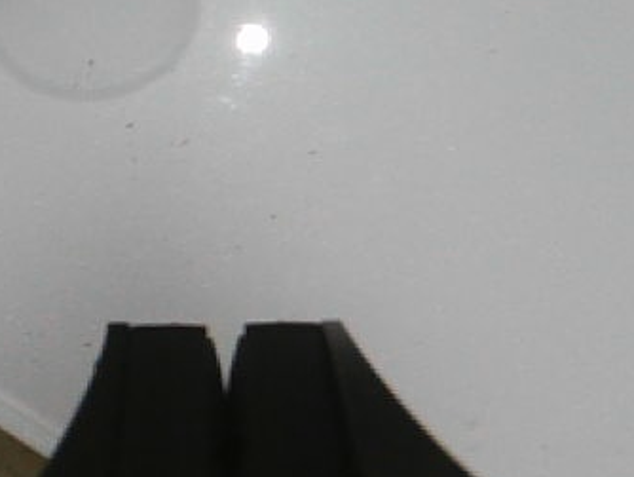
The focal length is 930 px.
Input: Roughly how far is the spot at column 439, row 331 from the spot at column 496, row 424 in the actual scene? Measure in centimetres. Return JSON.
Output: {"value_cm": 3.5}
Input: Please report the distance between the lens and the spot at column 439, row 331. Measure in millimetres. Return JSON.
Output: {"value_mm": 340}
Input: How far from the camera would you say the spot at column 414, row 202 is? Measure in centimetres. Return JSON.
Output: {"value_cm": 35.8}
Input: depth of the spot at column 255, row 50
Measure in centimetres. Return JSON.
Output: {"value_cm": 37.7}
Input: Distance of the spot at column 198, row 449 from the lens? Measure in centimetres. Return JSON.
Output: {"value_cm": 8.6}
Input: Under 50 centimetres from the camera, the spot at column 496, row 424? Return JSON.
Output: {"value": true}
